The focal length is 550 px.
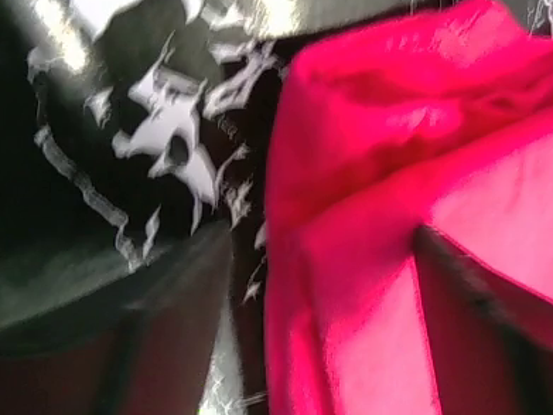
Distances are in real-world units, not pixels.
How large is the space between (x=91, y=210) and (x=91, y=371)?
2.74 inches

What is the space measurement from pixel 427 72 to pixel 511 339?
96mm

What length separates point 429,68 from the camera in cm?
15.3

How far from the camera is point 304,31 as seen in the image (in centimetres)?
13.7

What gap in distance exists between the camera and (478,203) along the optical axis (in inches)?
6.11

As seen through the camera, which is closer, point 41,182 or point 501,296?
point 501,296

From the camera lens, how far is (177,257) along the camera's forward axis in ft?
0.381

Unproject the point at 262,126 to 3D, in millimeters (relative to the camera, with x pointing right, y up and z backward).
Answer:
(-4, 21, -145)

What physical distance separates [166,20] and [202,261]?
0.053 m

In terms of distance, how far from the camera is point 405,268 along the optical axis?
0.148 m

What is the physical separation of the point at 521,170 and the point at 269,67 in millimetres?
84

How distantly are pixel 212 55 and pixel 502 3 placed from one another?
0.341 feet

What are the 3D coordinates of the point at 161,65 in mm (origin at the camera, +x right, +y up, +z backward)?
(-25, 31, -122)

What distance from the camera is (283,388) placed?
175 millimetres

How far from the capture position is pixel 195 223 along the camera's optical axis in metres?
0.149

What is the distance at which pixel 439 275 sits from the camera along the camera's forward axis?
119mm

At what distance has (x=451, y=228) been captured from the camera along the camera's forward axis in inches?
6.01

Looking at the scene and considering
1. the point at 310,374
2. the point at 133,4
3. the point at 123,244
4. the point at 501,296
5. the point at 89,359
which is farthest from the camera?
the point at 310,374

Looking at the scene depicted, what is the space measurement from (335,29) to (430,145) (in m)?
0.041

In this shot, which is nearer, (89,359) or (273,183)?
(89,359)

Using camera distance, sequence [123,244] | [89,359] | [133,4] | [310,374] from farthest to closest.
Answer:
1. [310,374]
2. [123,244]
3. [133,4]
4. [89,359]

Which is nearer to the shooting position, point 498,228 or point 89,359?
point 89,359

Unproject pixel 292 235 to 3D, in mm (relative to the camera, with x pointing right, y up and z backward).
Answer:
(4, -7, -142)
